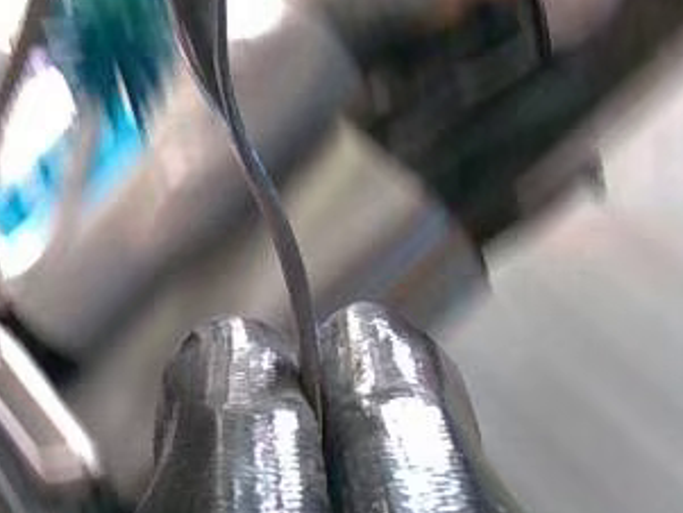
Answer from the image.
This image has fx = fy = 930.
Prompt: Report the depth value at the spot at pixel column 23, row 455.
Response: I'd estimate 15.5 inches.

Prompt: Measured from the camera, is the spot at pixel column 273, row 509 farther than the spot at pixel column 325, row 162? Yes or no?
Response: No.

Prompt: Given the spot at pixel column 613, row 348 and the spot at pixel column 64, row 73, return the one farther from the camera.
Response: It would be the spot at pixel column 613, row 348.

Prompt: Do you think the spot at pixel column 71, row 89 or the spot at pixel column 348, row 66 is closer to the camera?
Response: The spot at pixel column 71, row 89 is closer.

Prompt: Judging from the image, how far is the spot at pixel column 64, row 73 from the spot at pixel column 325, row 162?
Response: Around 7.2 inches, point to point.

